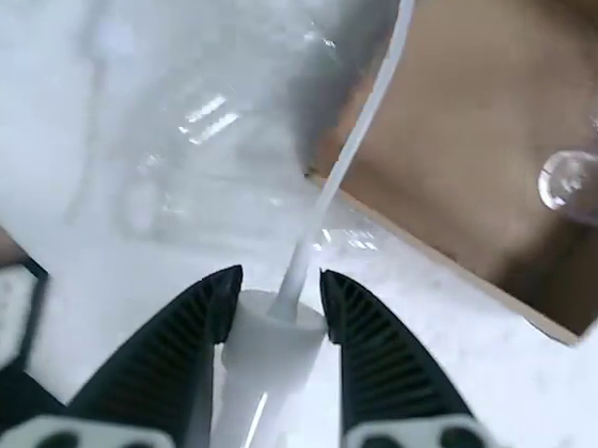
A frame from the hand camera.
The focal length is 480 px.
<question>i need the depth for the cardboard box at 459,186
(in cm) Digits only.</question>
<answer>26.0</answer>
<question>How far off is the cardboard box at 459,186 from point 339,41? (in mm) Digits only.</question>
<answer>100</answer>
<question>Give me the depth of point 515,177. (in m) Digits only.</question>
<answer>0.260</answer>
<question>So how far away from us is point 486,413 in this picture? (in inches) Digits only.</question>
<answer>11.0</answer>
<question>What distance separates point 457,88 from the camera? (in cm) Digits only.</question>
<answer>25.5</answer>
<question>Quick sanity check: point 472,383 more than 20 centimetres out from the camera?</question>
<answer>yes</answer>
